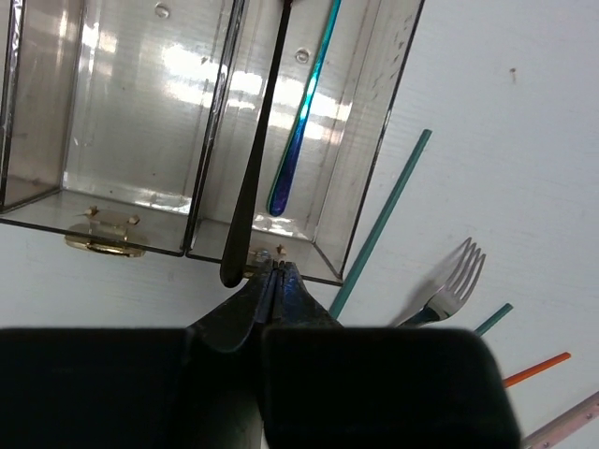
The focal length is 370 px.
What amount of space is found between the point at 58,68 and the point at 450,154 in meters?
0.235

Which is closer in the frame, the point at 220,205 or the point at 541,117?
the point at 220,205

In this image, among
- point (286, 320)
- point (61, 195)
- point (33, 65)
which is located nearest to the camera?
point (286, 320)

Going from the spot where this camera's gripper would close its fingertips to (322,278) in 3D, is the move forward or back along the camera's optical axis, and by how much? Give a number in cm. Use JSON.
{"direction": "forward", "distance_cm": 3.0}

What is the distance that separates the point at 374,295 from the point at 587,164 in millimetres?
183

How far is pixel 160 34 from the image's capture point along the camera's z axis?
0.654 feet

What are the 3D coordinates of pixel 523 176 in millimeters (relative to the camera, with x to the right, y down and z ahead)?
(165, -37, 260)

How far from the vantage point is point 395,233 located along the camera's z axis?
255mm

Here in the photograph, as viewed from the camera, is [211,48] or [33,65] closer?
[33,65]

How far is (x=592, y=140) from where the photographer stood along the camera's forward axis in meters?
0.262

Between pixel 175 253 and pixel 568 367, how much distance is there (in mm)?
346

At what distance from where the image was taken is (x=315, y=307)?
94 mm

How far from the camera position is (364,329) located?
0.035 metres

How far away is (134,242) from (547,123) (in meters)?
0.275

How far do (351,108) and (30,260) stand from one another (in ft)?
0.710

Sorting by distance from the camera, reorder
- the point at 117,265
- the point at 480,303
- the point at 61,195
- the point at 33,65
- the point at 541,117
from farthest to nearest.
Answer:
1. the point at 480,303
2. the point at 541,117
3. the point at 117,265
4. the point at 61,195
5. the point at 33,65

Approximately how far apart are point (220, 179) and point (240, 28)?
0.086 meters

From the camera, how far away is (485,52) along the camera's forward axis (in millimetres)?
232

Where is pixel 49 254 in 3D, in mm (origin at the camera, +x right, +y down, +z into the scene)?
(-148, 16, 221)

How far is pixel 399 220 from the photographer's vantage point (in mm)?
253

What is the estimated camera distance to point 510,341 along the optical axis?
297mm

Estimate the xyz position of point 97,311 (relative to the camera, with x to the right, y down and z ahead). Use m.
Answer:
(-0.125, 0.053, 0.235)

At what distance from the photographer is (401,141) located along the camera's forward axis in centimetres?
23.9

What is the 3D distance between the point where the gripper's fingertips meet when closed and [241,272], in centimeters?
3.0

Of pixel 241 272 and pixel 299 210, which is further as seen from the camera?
pixel 299 210

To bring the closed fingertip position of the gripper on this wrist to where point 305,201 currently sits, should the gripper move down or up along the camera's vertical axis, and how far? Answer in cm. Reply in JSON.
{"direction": "up", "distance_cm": 3.4}

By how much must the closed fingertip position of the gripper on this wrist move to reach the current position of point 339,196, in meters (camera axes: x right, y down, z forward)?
(0.033, -0.035, 0.066)
